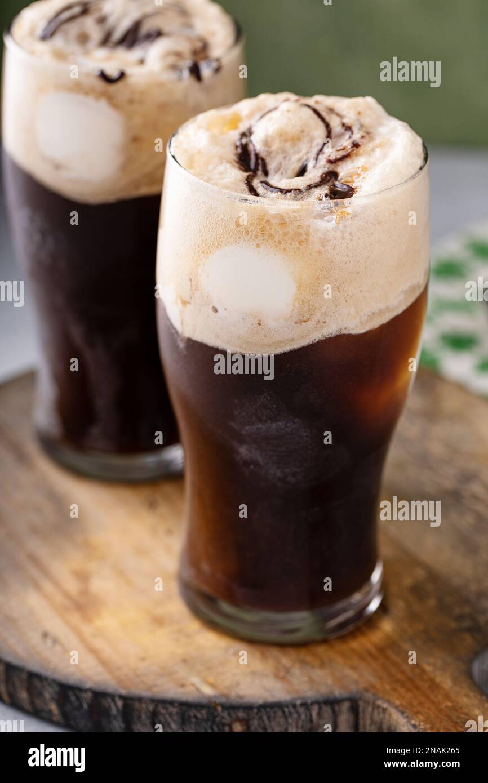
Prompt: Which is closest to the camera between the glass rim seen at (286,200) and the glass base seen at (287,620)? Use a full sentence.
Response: Comparing the glass rim seen at (286,200) with the glass base seen at (287,620), the nearer to the camera is the glass rim.

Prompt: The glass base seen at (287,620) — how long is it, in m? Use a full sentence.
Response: Lengthwise, the glass base seen at (287,620) comes in at around 0.06 m.

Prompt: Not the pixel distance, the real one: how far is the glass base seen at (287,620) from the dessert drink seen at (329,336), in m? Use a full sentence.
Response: distance from the glass base seen at (287,620) to the dessert drink seen at (329,336) is roughly 0.11 m

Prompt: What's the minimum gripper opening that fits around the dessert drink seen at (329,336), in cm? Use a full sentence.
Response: Measured across, the dessert drink seen at (329,336) comes to 8 cm.

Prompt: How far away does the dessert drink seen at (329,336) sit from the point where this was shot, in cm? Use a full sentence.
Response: The dessert drink seen at (329,336) lies at roughly 50 cm from the camera.

